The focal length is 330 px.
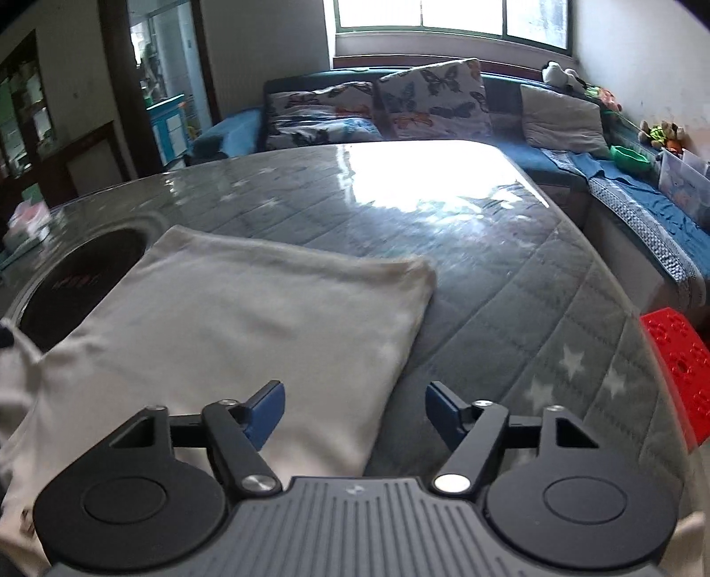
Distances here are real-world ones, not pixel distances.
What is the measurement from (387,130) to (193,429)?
6.125 ft

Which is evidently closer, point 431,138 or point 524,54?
point 431,138

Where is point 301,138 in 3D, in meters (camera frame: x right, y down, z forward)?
(-0.272, -0.843, 1.463)

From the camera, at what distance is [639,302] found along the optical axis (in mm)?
948

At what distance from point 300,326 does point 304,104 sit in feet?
5.820

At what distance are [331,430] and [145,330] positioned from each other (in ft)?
0.585

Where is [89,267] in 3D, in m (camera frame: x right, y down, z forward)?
(-0.353, -0.055, 0.328)

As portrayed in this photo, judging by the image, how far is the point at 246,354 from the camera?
204mm

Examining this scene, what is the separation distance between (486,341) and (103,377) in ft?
0.915

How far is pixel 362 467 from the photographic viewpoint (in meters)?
0.147

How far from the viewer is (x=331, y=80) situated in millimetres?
1572

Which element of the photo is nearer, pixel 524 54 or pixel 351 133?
pixel 351 133

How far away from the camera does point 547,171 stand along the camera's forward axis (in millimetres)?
1234

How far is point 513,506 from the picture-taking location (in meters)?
0.048

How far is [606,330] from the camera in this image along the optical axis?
0.197m

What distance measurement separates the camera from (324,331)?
0.216 metres

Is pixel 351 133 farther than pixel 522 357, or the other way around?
pixel 351 133

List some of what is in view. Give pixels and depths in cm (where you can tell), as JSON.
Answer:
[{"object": "cream shirt", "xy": [249, 320], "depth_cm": 22.9}, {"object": "hob", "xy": [84, 284], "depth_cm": 30.0}, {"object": "grey quilted table", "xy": [510, 289], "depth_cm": 23.8}, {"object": "red stool", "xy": [680, 368]}]
